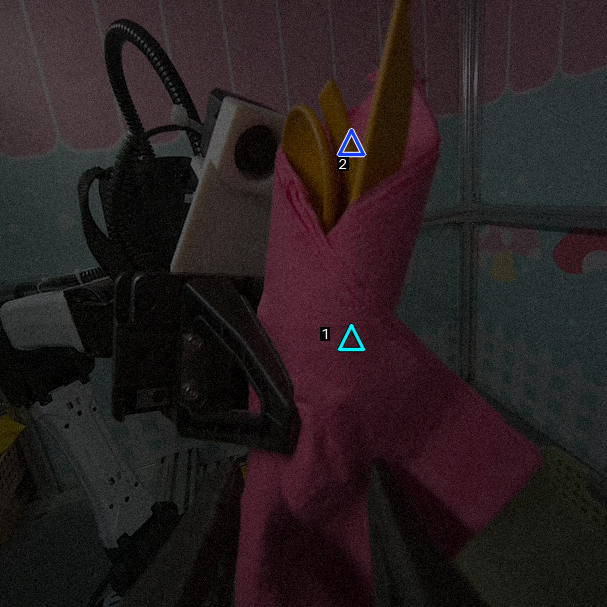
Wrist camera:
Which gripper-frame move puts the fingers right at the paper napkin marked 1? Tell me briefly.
13 mm to the right, 42 mm up and 6 mm forward in the gripper frame.
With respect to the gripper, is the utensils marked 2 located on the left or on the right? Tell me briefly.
My answer: right.
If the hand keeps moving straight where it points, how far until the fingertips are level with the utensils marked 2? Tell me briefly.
27 mm in the pointing direction.
